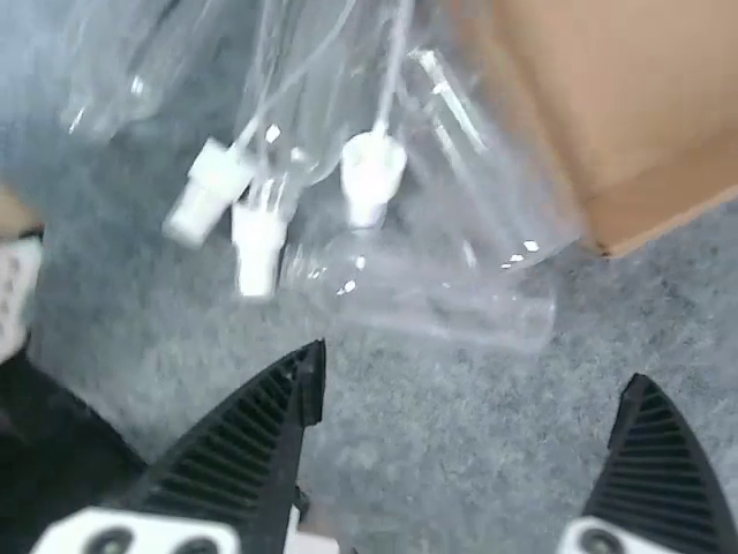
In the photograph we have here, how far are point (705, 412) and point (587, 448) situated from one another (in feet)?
0.201

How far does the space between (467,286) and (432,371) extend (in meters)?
0.044

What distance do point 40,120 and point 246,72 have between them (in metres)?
0.088

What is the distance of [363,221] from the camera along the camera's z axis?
22.7 centimetres

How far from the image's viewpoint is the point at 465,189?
0.754ft

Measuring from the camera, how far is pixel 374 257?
0.235 m

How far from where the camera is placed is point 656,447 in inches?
3.65

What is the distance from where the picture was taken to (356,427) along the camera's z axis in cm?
25.6

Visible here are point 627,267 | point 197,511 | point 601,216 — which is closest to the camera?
point 197,511

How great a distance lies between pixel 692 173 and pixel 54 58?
0.260m

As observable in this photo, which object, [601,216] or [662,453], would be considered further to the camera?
[601,216]

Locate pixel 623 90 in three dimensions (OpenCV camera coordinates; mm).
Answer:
(103, -80, 223)

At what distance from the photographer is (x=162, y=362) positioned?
0.802ft

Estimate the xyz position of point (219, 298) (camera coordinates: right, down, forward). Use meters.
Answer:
(-0.073, 0.009, 0.237)

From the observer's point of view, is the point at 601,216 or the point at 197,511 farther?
the point at 601,216

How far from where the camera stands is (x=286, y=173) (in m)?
0.225

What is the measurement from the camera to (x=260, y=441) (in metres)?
0.098

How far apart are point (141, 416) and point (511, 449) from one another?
18.2cm

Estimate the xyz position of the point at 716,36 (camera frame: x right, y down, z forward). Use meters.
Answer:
(0.142, -0.102, 0.219)

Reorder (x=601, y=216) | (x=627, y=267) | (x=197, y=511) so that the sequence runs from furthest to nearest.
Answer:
(x=627, y=267) > (x=601, y=216) > (x=197, y=511)

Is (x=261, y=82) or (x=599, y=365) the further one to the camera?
(x=599, y=365)

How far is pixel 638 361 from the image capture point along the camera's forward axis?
25.3cm

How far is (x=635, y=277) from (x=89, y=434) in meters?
0.268
